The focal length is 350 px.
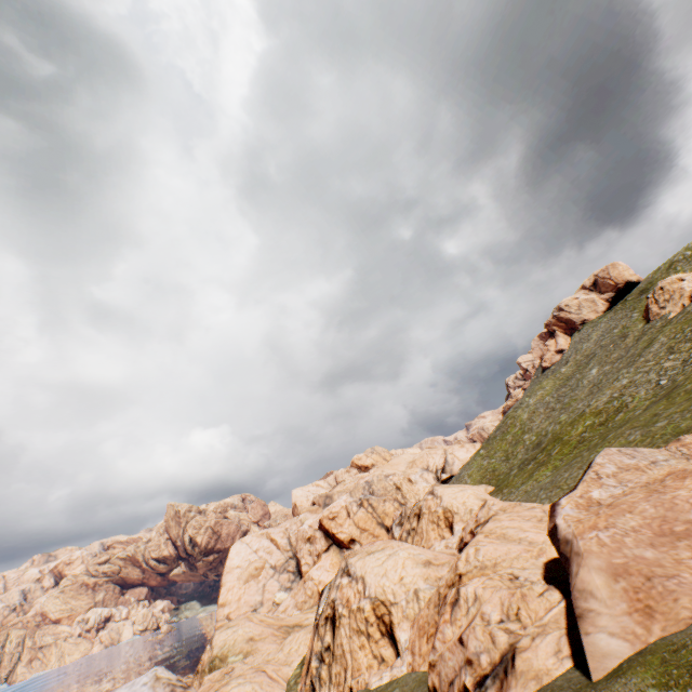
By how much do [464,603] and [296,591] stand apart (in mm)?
65672

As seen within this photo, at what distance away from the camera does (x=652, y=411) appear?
95.1 ft

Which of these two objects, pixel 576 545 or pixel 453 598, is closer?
pixel 576 545

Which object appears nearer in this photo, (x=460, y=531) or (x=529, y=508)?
(x=529, y=508)

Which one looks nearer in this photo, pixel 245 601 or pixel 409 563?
pixel 409 563

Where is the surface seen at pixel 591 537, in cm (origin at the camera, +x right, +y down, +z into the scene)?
(675, 527, 949)

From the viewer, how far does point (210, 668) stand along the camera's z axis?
33.6 meters

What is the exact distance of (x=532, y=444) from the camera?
2504 inches

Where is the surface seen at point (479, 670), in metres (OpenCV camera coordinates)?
(3.85, 9.37, 9.98)

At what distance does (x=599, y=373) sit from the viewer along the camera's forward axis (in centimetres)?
6588

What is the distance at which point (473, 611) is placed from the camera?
12.6 m

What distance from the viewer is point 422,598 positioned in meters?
18.4

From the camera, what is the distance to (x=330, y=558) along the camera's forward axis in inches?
2729

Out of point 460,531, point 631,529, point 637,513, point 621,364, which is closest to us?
point 631,529

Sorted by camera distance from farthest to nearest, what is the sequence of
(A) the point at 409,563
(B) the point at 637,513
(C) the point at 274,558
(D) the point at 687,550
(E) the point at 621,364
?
(C) the point at 274,558 → (E) the point at 621,364 → (A) the point at 409,563 → (B) the point at 637,513 → (D) the point at 687,550

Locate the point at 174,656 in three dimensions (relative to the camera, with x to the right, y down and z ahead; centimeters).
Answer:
(-3941, 7148, 7956)

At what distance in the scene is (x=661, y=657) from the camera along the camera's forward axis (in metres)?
5.18

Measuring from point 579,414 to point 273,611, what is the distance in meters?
65.7

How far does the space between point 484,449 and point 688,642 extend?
265ft

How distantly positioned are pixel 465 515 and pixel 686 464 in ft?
66.1

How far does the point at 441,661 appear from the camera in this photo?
12148mm

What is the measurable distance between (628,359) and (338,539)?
62.8 m

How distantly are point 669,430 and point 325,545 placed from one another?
65573 mm
